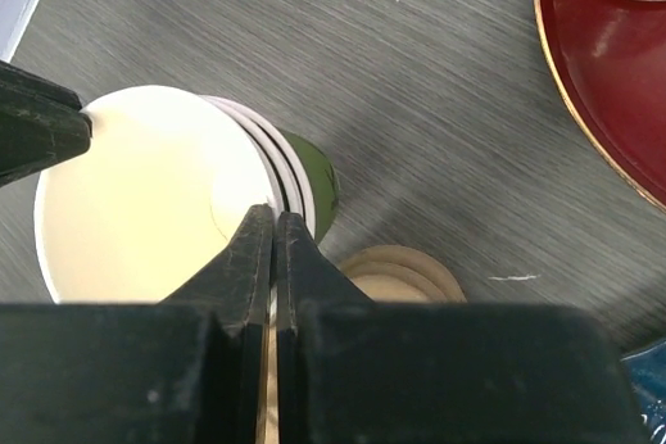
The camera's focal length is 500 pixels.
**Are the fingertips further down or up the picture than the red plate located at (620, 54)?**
down

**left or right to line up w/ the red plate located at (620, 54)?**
right

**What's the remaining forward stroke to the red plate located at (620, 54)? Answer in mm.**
125 mm

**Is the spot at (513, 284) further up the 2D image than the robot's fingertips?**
no

